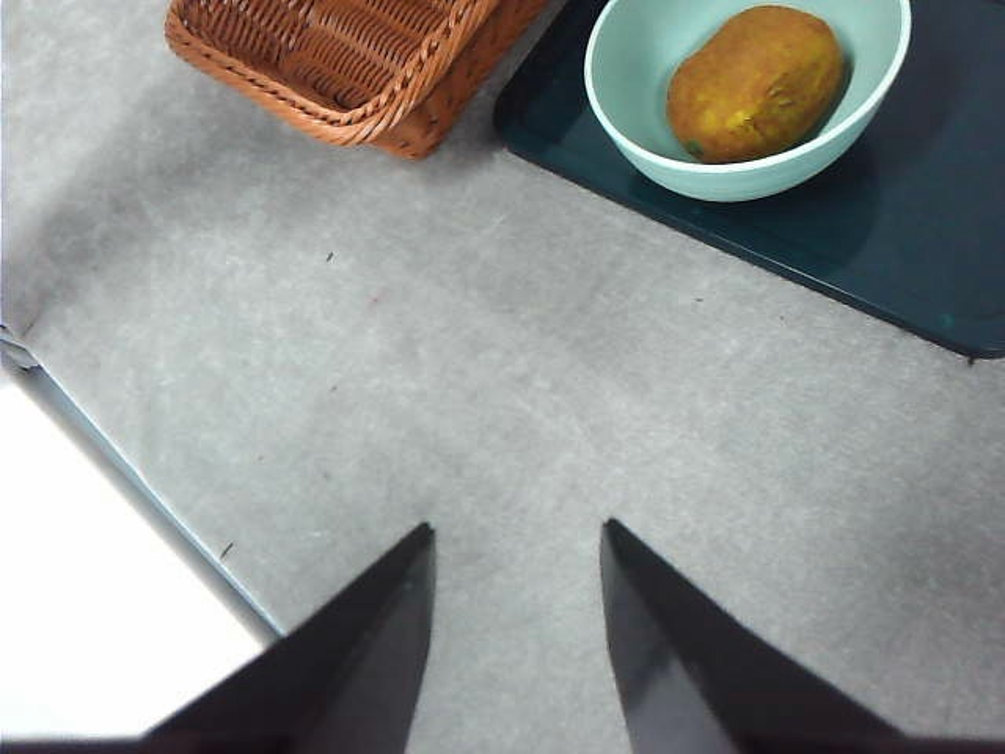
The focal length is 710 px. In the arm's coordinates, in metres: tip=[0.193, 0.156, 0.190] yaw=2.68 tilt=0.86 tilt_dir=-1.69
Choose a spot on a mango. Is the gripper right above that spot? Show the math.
Mango: at (754, 82)
Going straight down, the gripper lands at: (674, 628)
Gap right in the image ≈ 0.055 m
Gap up in the image ≈ 0.196 m
Image right, in the arm's axes = (cos(yaw), sin(yaw)) = (cos(2.68), sin(2.68)) = (-0.895, 0.445)
Image up, in the arm's axes = (-sin(yaw), cos(yaw)) = (-0.445, -0.895)
Move = gap right × image right + gap up × image up = 0.055 × (-0.895, 0.445) + 0.196 × (-0.445, -0.895) = (-0.136, -0.151) m
Target = tip + move = (0.193, 0.156) + (-0.136, -0.151) = (0.057, 0.005) m
Distance to move = √((-0.136)² + (-0.151)²) = 0.203 m
Lined up (within 0.02 m)? 0.203 ≥ 0.02, so no
